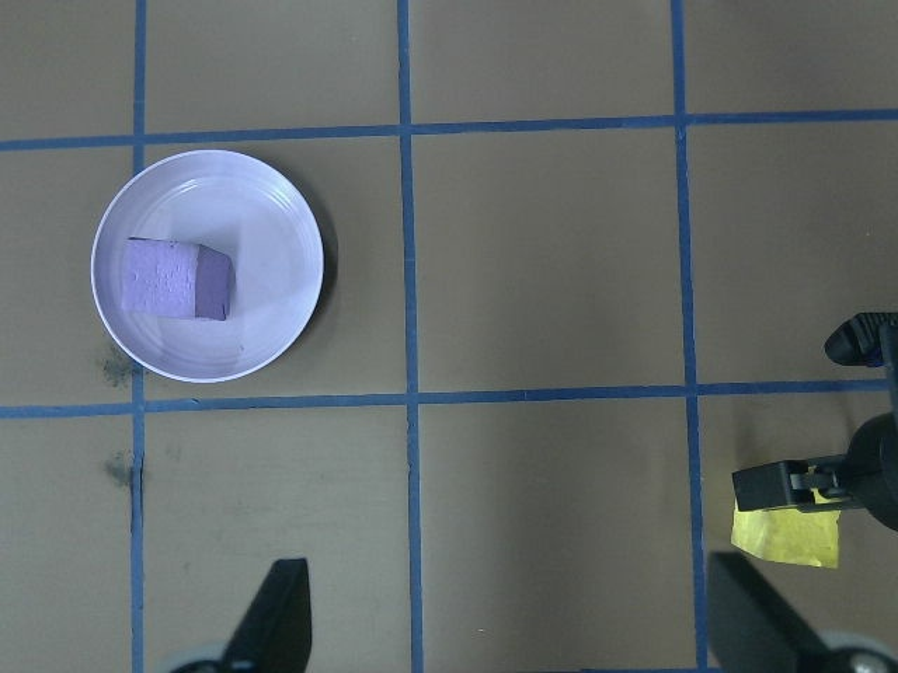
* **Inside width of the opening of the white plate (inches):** 7.4 inches
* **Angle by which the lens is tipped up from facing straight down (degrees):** 4 degrees
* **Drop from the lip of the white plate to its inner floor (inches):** 0.9 inches
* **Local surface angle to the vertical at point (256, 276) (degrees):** 89 degrees
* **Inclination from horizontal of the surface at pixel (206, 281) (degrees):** 85 degrees
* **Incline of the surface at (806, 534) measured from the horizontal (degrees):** 6 degrees
